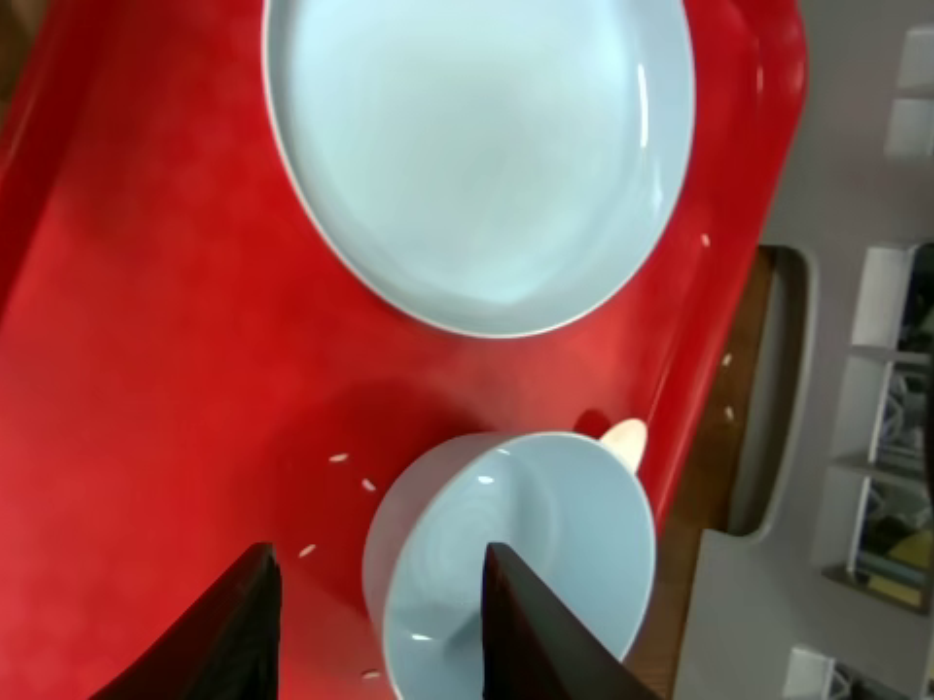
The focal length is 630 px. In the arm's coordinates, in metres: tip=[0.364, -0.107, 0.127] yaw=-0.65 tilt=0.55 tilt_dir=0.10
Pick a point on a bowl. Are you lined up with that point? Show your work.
Bowl: at (483, 117)
Going straight down, the gripper lands at: (223, 414)
Offset right in the picture ≈ 0.099 m
Offset up in the picture ≈ 0.112 m
Picture right, in the arm's axes = (cos(yaw), sin(yaw)) = (cos(-0.65), sin(-0.65)) = (0.796, -0.605)
Picture up, in the arm's axes = (-sin(yaw), cos(yaw)) = (0.605, 0.796)
Move = offset right × picture right + offset up × picture up = 0.099 × (0.796, -0.605) + 0.112 × (0.605, 0.796) = (0.147, 0.029) m
Target = tip + move = (0.364, -0.107) + (0.147, 0.029) = (0.511, -0.078) m
Length of the move = √(0.147² + 0.029²) = 0.150 m
Lined up (within 0.02 m)? 0.150 ≥ 0.02, so no
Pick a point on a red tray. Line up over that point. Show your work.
Red tray: at (162, 356)
Going straight down, the gripper lands at: (223, 414)
Offset right in the picture ≈ -0.020 m
Offset up in the picture ≈ 0.021 m
Picture right, in the arm's axes = (cos(yaw), sin(yaw)) = (cos(-0.65), sin(-0.65)) = (0.796, -0.605)
Picture up, in the arm's axes = (-sin(yaw), cos(yaw)) = (0.605, 0.796)
Move = offset right × picture right + offset up × picture up = -0.020 × (0.796, -0.605) + 0.021 × (0.605, 0.796) = (-0.003, 0.029) m
Target = tip + move = (0.364, -0.107) + (-0.003, 0.029) = (0.361, -0.078) m
Length of the move = √((-0.003)² + 0.029²) = 0.029 m
Lined up before the move (within 0.02 m)? 0.029 ≥ 0.02, so no
